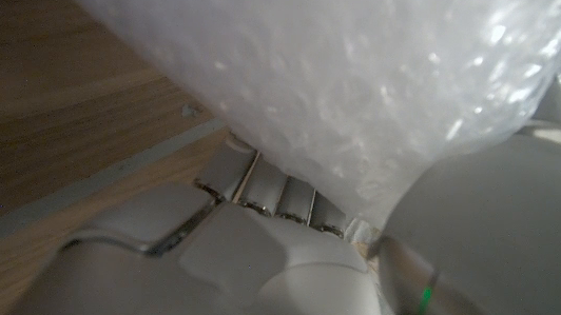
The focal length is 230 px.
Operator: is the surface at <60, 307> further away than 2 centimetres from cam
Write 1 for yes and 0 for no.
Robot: 1
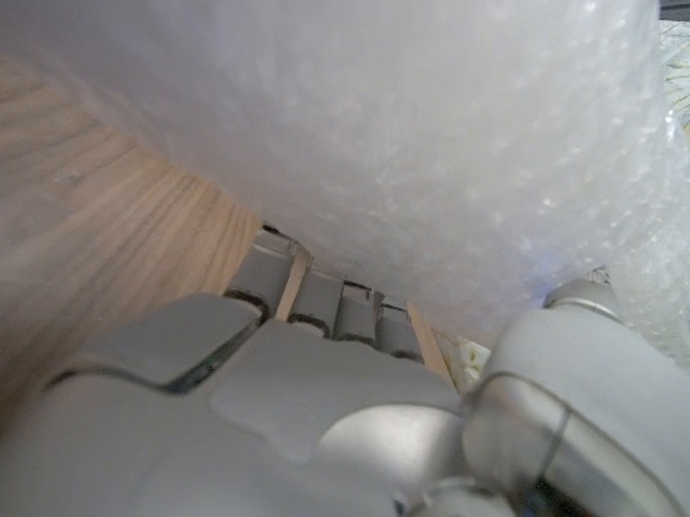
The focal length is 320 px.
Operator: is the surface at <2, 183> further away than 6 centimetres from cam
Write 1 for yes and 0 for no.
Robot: 1
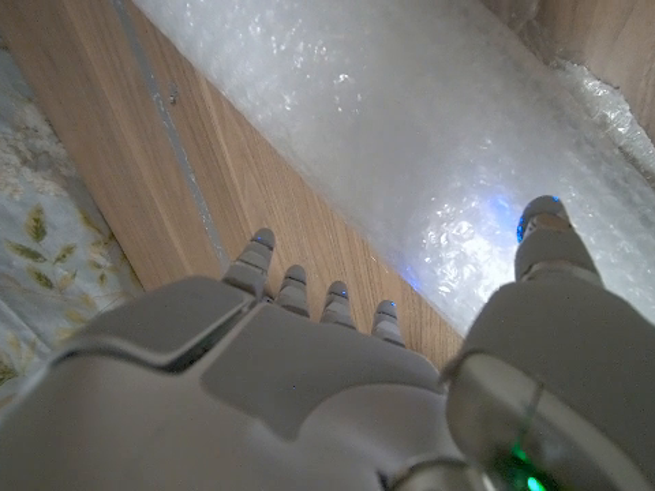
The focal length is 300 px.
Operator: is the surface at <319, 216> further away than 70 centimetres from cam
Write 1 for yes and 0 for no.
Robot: 0
